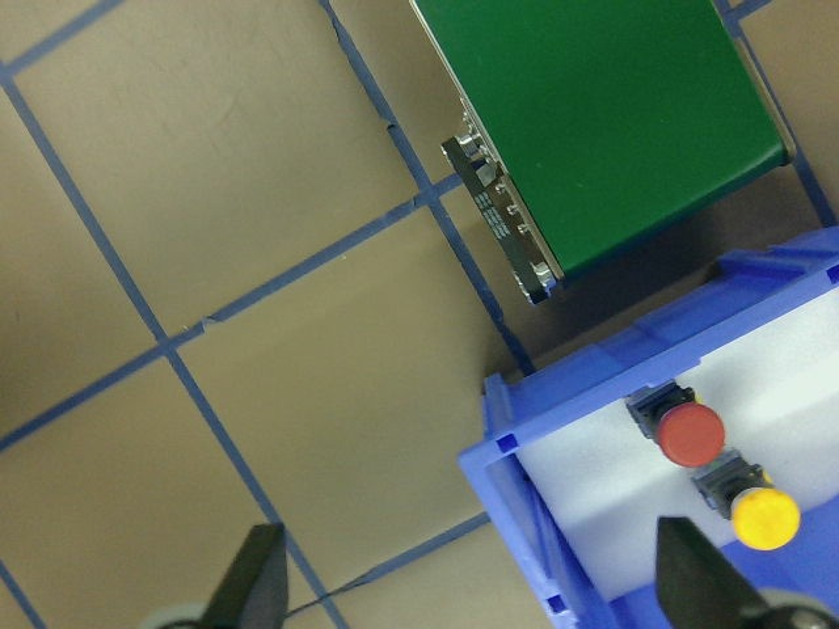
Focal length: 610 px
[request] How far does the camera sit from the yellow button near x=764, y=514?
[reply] 41.3cm from the camera.
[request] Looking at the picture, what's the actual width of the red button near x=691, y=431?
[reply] Somewhere near 4.3cm.
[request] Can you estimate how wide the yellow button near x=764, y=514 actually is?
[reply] It's about 4.4cm across.
